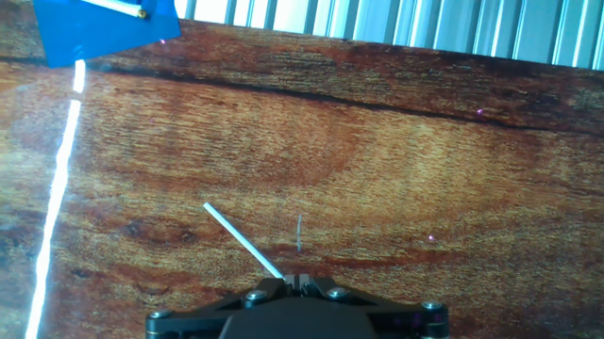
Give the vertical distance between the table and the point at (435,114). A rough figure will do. 0 centimeters
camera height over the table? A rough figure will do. 42 centimeters
